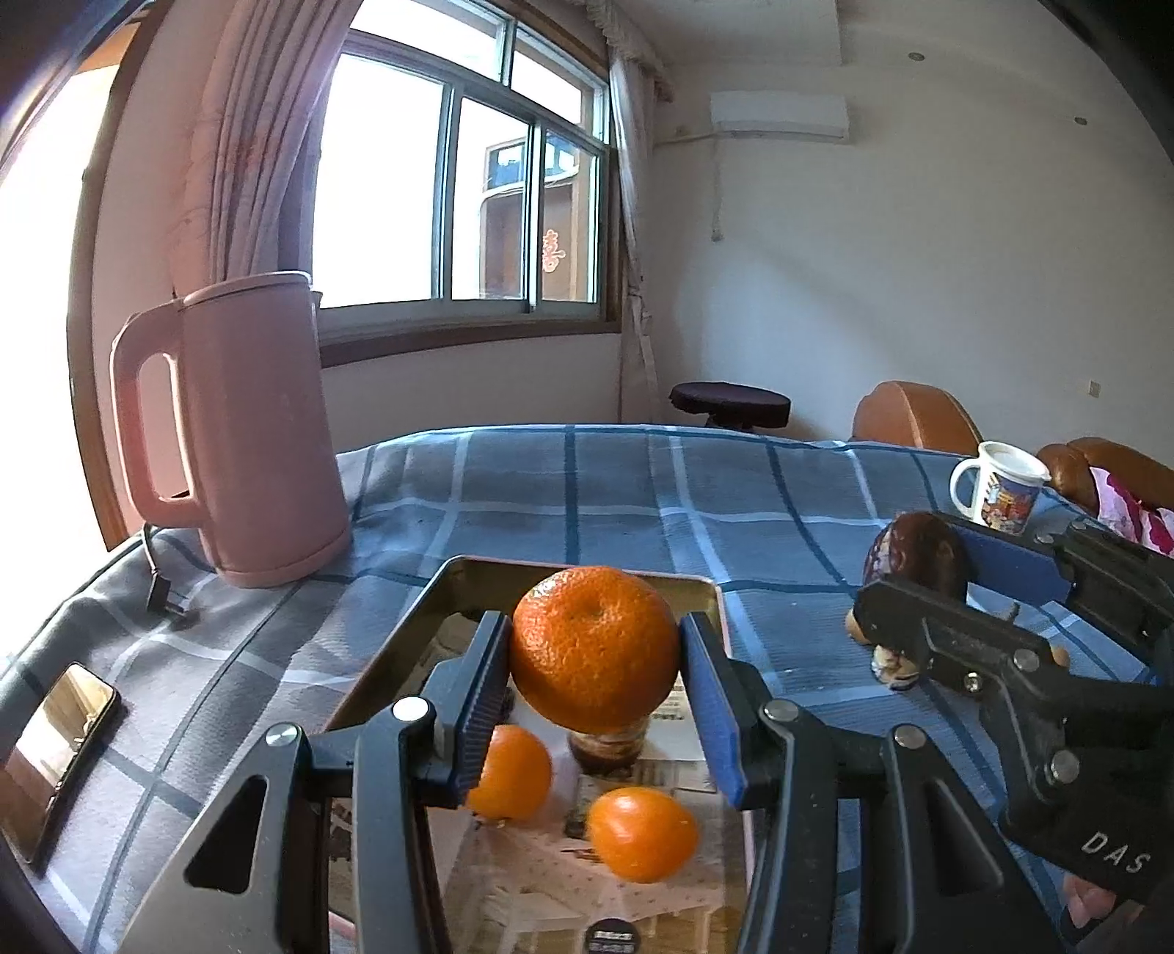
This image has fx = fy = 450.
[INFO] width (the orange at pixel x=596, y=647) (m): 0.043
